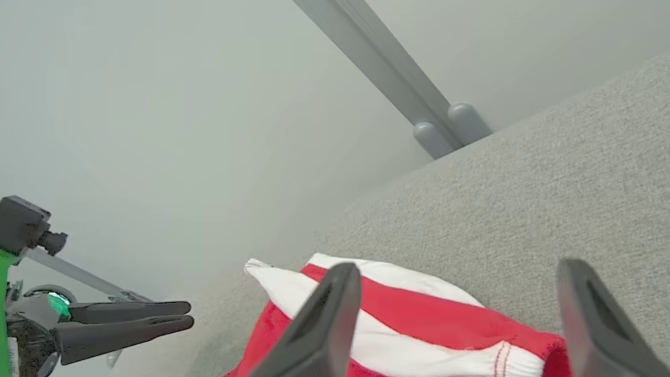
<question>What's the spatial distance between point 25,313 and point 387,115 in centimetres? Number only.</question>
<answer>52.1</answer>
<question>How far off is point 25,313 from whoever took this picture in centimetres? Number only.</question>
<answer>39.8</answer>
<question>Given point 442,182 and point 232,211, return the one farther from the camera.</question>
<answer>point 232,211</answer>
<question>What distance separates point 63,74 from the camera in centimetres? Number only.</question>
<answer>87.8</answer>
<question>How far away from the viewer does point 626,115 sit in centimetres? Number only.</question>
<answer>30.0</answer>
